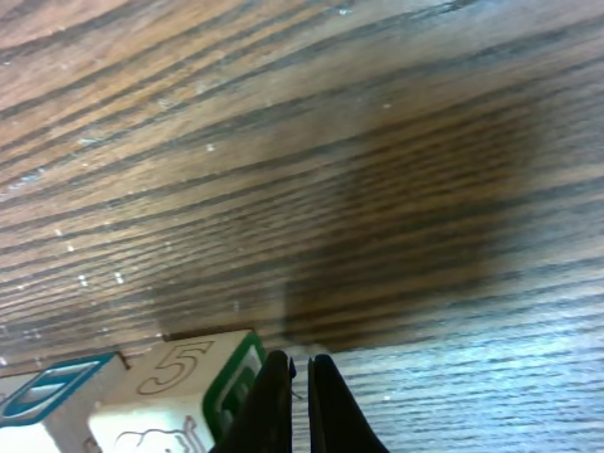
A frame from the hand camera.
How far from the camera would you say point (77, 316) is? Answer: 12.5 centimetres.
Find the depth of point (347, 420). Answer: 6.4 centimetres or so.
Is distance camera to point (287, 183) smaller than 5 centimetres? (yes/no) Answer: No.
